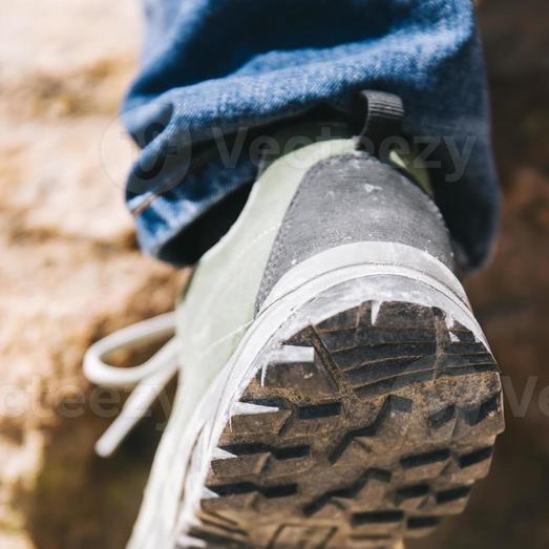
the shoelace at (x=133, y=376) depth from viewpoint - 61 cm
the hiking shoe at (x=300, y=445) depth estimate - 46 cm
